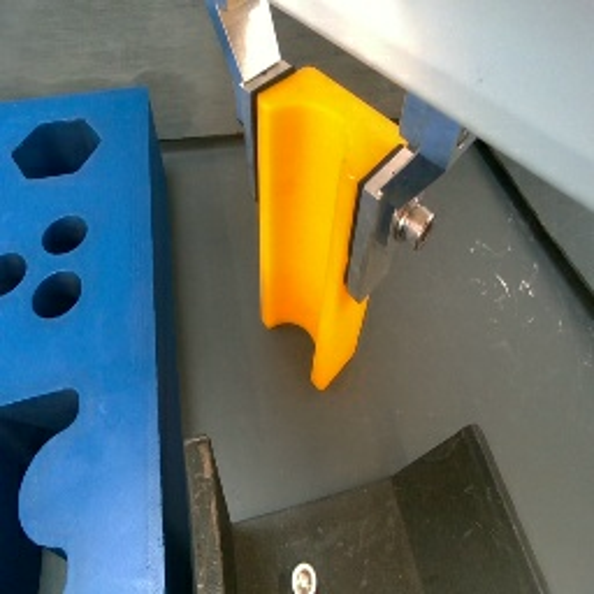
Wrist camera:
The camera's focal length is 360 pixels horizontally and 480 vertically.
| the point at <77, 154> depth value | 21.5 cm |
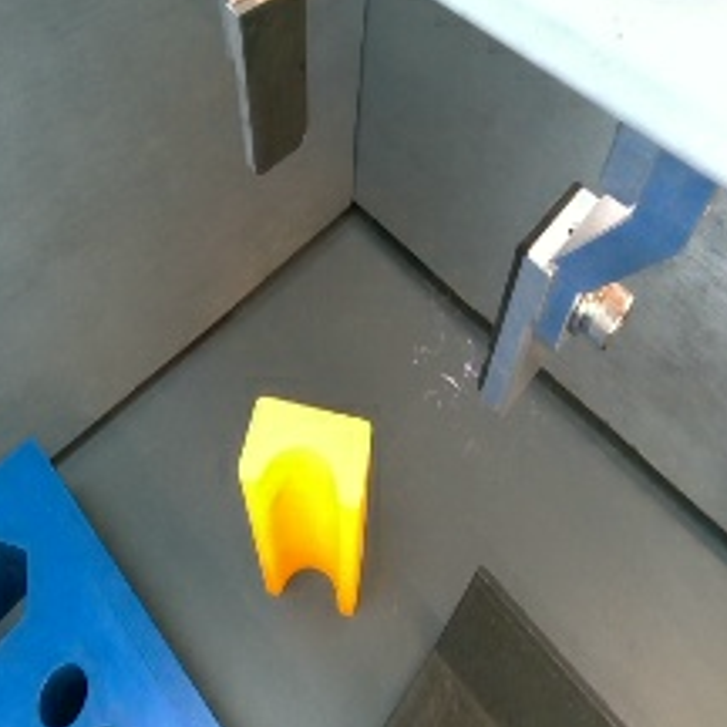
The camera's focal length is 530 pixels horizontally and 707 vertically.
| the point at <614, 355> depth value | 31.9 cm |
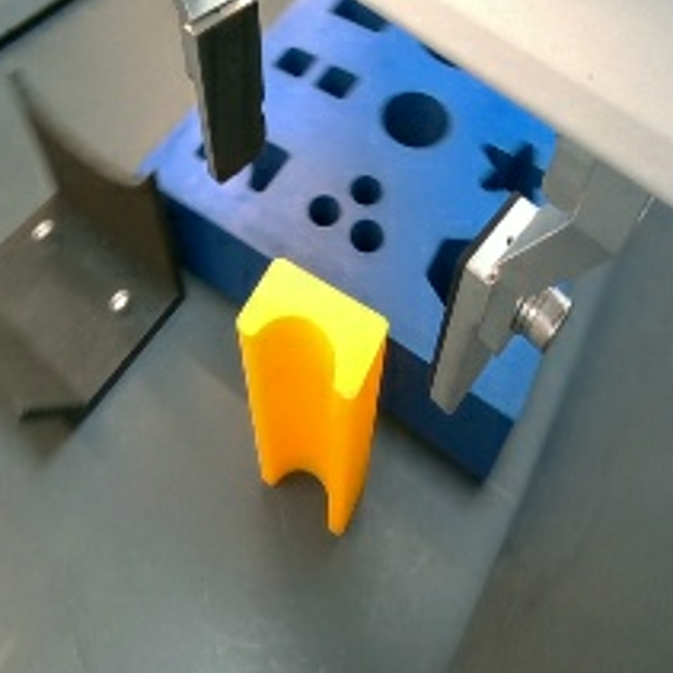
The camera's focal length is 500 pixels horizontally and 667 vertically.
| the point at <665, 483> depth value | 20.2 cm |
